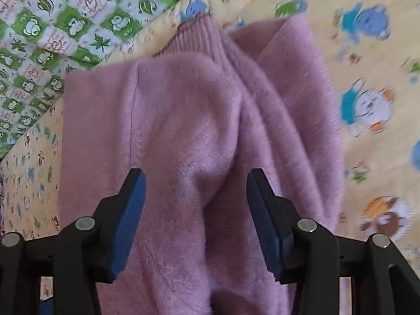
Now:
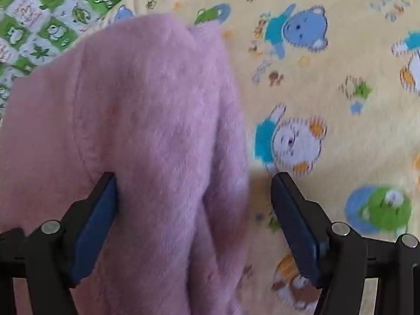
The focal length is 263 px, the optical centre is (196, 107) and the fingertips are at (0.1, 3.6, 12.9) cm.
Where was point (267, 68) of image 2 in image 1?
[347, 51]
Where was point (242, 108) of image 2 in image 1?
[330, 81]
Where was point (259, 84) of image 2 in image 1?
[342, 63]
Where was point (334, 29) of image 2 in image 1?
[392, 23]
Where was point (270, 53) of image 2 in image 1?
[347, 40]
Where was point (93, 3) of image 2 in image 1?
out of view
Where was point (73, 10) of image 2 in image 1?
[139, 1]
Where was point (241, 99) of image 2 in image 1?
[328, 75]
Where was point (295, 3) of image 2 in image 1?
[361, 2]
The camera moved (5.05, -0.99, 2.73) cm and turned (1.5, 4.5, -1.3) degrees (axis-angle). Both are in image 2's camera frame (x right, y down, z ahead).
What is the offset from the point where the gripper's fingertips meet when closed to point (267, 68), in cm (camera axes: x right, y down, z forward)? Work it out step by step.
Same point in image 1: (347, 51)
Lens distortion: too large to triangulate
Depth ~ 12.8 cm
Right of the camera ~ 3.6 cm
Down from the camera ~ -2.0 cm
From the fingertips = (right, down, depth) - fingertips = (3.6, -2.0, 12.8) - (0.1, 3.6, 12.9) = (3.5, -5.6, -0.1) cm
Is that point where the fingertips would close? no
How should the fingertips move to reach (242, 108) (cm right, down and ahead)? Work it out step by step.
Same point in image 1: (330, 81)
Lens distortion: too large to triangulate
Depth ~ 12.9 cm
Right of the camera = (x - centre x) * depth / focal length = (242 - 196) * 12.9 / 263 = 2.3 cm
Down from the camera = (y - centre y) * depth / focal length = (108 - 107) * 12.9 / 263 = 0.0 cm
From the fingertips = (right, down, depth) - fingertips = (2.3, 0.0, 12.9) - (0.1, 3.6, 12.9) = (2.2, -3.6, 0.0) cm
Is that point where the fingertips would close? no
